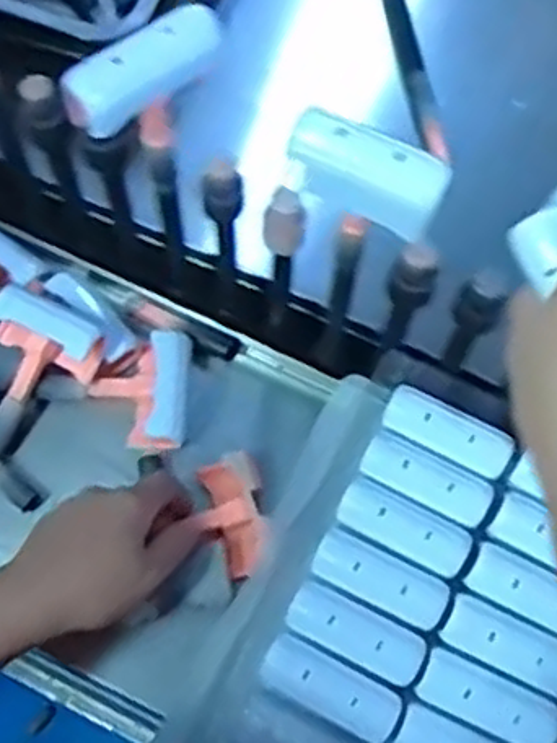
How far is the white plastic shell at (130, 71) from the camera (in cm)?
45.8
